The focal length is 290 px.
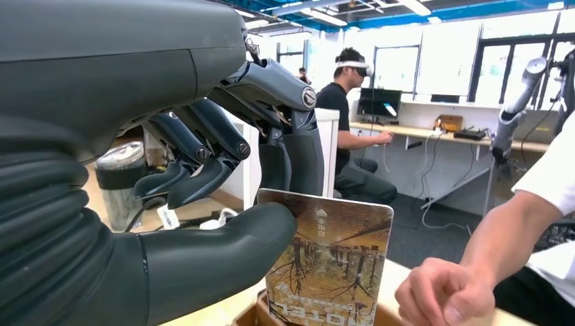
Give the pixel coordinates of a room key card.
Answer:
[329, 265]

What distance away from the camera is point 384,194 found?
173.2cm

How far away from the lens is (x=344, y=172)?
1.773 meters

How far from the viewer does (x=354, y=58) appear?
1815mm
